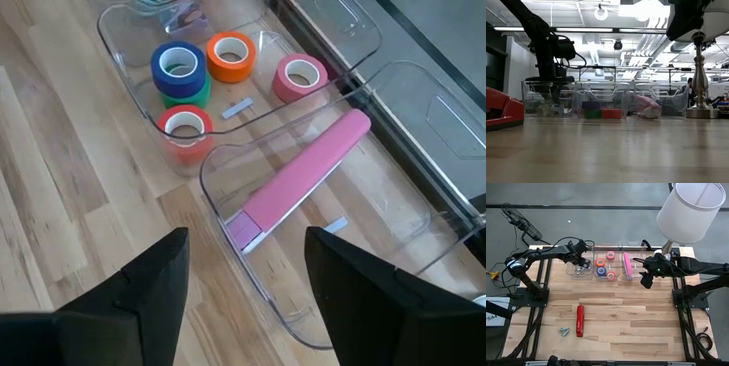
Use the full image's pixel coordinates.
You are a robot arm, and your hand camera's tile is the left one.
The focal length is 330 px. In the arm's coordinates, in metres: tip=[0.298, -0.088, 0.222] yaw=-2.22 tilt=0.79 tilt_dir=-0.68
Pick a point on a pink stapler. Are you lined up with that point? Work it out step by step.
Pink stapler: at (297, 183)
Spot straight below the gripper: (222, 302)
Offset right in the picture ≈ 0.065 m
Offset up in the picture ≈ 0.097 m
Picture right, in the arm's axes = (cos(yaw), sin(yaw)) = (cos(-2.22), sin(-2.22)) = (-0.605, -0.797)
Picture up, in the arm's axes = (-sin(yaw), cos(yaw)) = (0.797, -0.605)
Move = offset right * picture right + offset up * picture up = 0.065 * (-0.605, -0.797) + 0.097 * (0.797, -0.605) = (0.038, -0.110) m
Goal = tip + move = (0.298, -0.088) + (0.038, -0.110) = (0.336, -0.198) m
Distance to move = sqrt(0.038^2 + (-0.110)^2) = 0.116 m
Lined up (within 0.02 m)? 0.116 >= 0.02, so no
